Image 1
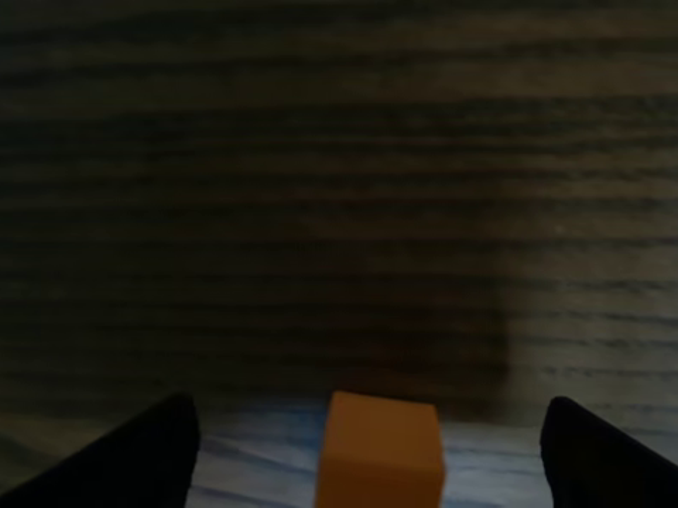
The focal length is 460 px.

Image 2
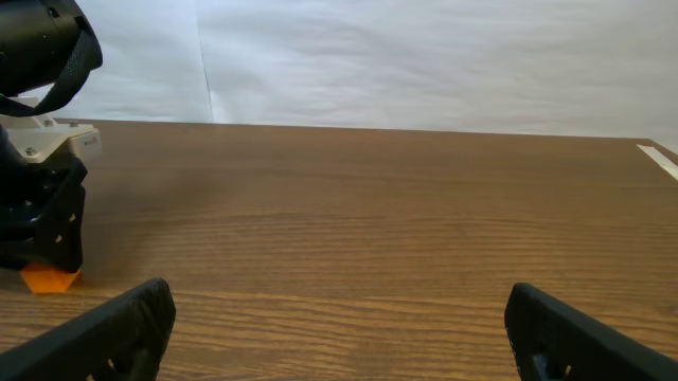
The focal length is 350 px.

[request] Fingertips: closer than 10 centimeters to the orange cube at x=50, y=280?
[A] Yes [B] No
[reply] [B]
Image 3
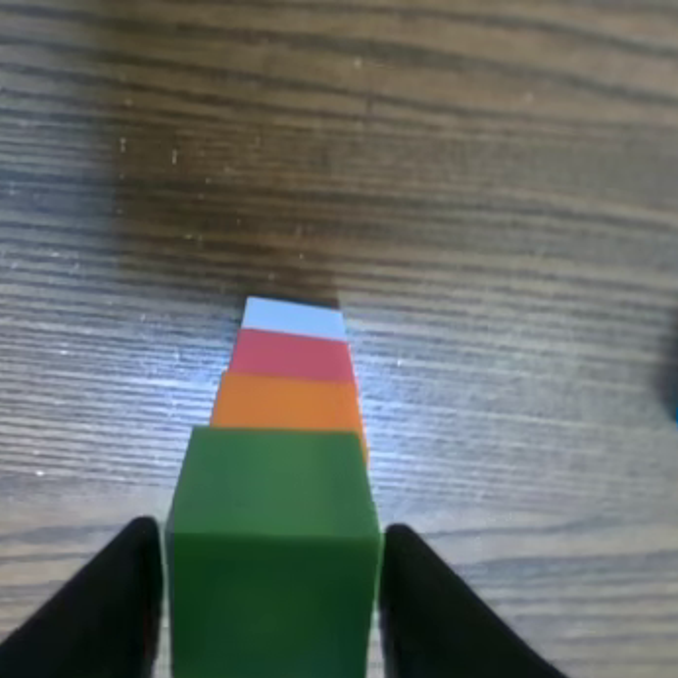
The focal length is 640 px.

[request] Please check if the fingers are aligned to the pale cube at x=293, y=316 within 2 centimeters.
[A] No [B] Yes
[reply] [B]
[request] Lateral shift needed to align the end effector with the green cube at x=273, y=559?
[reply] 0.1 centimeters right.
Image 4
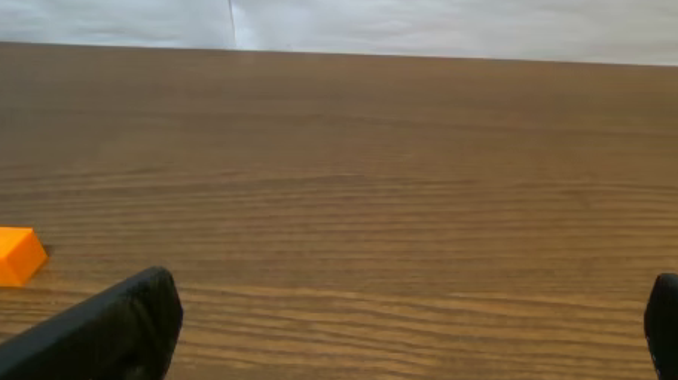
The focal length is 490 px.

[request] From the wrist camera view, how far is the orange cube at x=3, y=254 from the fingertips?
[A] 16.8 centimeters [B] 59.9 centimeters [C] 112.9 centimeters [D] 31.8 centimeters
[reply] [D]
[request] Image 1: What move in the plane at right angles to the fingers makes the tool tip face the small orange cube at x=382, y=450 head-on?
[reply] 0.4 centimeters right, 0.1 centimeters down.
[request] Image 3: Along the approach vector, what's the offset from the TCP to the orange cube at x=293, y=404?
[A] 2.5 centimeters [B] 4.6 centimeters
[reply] [A]
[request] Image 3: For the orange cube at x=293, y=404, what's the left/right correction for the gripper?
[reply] 0.4 centimeters right.
